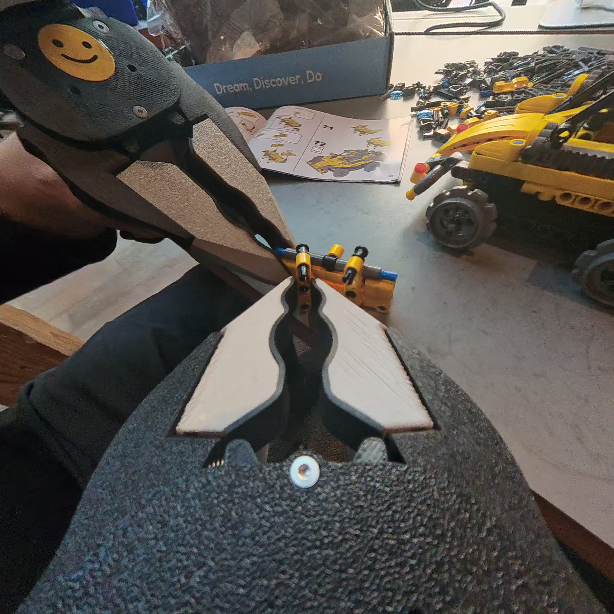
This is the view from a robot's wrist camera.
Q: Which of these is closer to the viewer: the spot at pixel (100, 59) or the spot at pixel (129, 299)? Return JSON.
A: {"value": "spot at pixel (100, 59)"}
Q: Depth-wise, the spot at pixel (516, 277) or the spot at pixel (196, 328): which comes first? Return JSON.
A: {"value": "spot at pixel (516, 277)"}
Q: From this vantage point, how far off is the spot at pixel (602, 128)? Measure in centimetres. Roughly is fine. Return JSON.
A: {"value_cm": 13}
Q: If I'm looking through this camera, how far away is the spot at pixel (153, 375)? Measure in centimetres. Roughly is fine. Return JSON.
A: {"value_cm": 28}
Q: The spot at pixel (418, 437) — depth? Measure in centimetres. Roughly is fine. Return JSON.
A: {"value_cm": 6}
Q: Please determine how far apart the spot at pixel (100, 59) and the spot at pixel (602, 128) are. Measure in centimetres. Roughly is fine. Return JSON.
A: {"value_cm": 24}
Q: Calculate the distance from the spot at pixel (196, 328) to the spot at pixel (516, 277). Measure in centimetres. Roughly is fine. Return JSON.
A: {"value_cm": 31}
